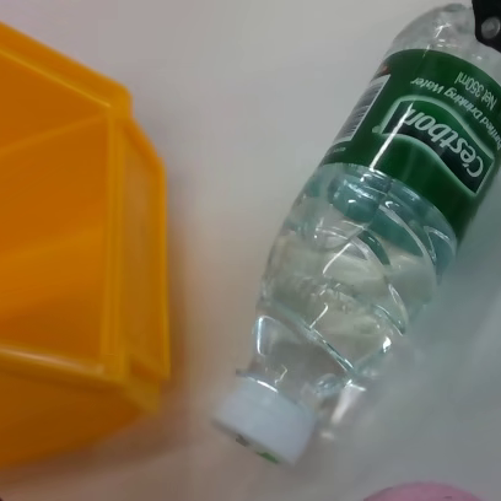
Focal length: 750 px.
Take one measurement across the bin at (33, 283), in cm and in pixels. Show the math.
True size ≈ 15.9 cm
Edge pixels: (46, 47), (46, 457)
Size in the image = 457 - 47 = 410 px
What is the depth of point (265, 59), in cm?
39.0
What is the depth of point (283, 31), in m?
0.397
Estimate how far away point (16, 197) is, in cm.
33.6
